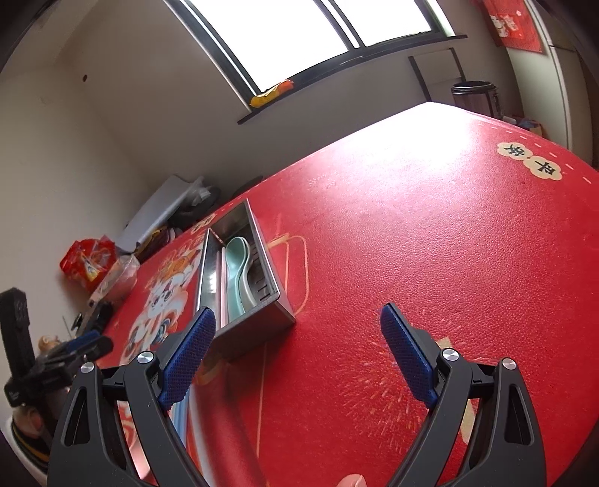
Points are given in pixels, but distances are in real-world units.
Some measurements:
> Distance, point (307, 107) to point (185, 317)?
Approx. 1171 millimetres.
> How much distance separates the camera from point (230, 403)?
Approx. 160 millimetres.
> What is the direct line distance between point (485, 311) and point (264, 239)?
Approx. 294 millimetres.
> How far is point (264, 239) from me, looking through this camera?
Approx. 343 millimetres.
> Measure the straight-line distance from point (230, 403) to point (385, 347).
Approx. 136 millimetres.
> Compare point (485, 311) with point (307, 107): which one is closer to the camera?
Point (485, 311).
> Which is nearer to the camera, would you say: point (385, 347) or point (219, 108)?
Point (385, 347).
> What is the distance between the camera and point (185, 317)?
Approx. 305 millimetres.
